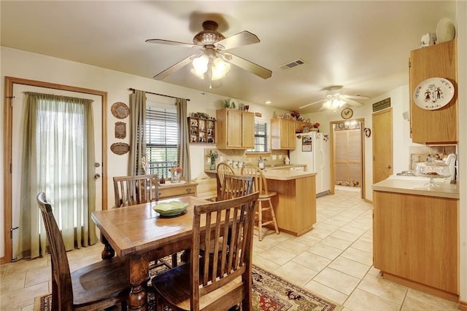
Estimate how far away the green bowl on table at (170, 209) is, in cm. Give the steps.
Opposite edges: (153, 210), (187, 205)
True size ≈ 27.8 cm
Size in the image = sqrt((187 - 153)^2 + (210 - 205)^2) = 34 px
Focal length ≈ 220 px
Depth = focal length * true size / size in the image = 220 * 27.8 / 34 = 179.9 cm
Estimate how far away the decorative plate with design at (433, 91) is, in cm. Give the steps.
Opposite edges: (413, 93), (455, 92)
True size ≈ 36.0 cm
Size in the image = sqrt((455 - 413)^2 + (93 - 92)^2) = 42 px
Depth = focal length * true size / size in the image = 220 * 36.0 / 42 = 188.6 cm
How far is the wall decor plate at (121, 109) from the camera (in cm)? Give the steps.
Opposite edges: (110, 110), (129, 110)
True size ≈ 28.9 cm
Size in the image = 129 - 110 = 19 px
Depth = focal length * true size / size in the image = 220 * 28.9 / 19 = 334.6 cm
